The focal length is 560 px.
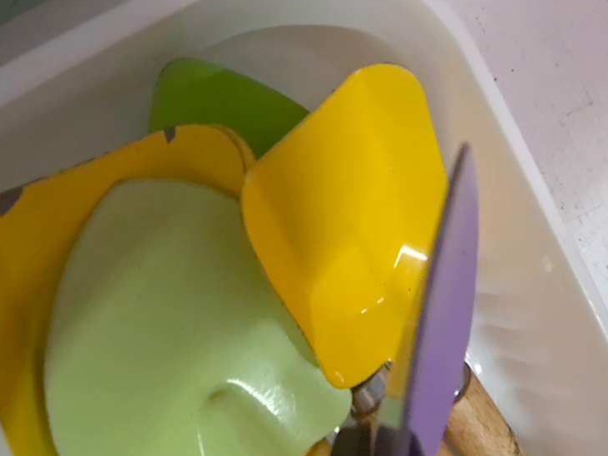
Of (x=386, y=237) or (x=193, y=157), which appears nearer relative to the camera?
(x=193, y=157)

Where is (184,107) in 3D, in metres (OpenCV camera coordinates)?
(-0.032, -0.032, 0.157)

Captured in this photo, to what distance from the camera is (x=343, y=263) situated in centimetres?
17.2

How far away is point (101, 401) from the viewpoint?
141 millimetres

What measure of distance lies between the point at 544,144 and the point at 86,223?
0.637 feet

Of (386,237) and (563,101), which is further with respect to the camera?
(563,101)

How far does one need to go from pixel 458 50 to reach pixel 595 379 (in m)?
0.11

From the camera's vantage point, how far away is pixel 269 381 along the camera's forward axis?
0.559 ft

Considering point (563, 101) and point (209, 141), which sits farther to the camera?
point (563, 101)

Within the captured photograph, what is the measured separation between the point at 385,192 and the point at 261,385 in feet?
0.21

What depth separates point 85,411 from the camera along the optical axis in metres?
0.14

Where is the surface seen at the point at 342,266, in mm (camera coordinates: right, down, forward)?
(13, 10, 172)

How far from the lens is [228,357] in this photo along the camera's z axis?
0.531ft

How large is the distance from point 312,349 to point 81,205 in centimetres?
7.5

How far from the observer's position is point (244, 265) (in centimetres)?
15.4

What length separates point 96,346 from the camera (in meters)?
0.14

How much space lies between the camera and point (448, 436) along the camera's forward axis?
0.662ft

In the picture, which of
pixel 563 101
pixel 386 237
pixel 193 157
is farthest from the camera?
pixel 563 101

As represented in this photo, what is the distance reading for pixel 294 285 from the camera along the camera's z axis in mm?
156

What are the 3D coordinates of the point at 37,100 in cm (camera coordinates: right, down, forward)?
(-5.0, -2.4, 11.1)

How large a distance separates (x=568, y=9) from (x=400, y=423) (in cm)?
22.9

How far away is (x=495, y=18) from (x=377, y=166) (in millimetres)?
110

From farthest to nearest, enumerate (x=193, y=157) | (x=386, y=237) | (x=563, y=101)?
(x=563, y=101) > (x=386, y=237) > (x=193, y=157)
